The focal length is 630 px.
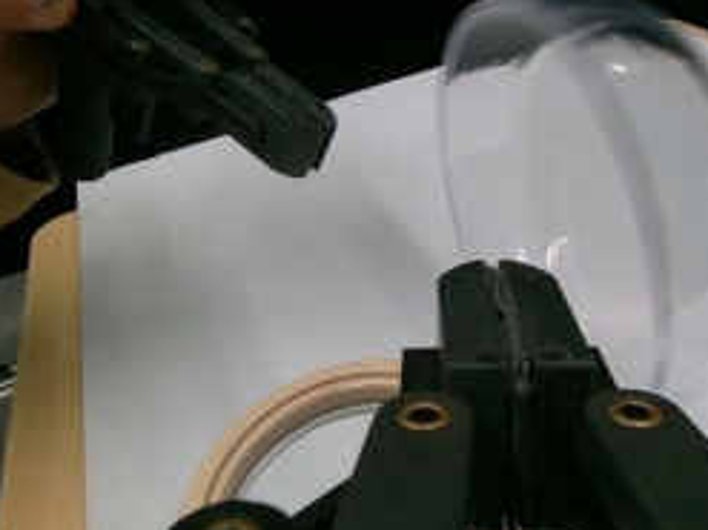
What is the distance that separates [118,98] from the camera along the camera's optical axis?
0.27m

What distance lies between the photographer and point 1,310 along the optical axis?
1.56 meters

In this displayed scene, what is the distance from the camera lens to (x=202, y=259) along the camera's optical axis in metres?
0.38

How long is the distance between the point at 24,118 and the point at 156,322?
115 millimetres

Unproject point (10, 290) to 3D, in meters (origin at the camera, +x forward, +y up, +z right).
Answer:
(1.621, -0.062, -0.817)

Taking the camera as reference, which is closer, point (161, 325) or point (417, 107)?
point (161, 325)

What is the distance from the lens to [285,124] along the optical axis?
0.732 feet

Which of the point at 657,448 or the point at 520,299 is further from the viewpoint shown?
the point at 520,299

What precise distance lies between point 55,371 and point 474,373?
0.32 metres

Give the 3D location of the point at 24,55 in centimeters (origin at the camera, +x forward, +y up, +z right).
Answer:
(28.9, 9.0, -14.0)

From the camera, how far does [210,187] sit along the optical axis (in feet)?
1.46

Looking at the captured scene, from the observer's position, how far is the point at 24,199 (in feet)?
1.08

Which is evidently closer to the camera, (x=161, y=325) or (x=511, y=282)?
(x=511, y=282)

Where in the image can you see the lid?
[603, 184]

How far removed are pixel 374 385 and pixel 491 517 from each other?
0.305ft

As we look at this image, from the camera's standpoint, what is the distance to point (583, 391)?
7.3 centimetres

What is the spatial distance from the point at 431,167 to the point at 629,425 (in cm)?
35.6

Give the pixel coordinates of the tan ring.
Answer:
[265, 434]

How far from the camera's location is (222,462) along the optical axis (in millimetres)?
158
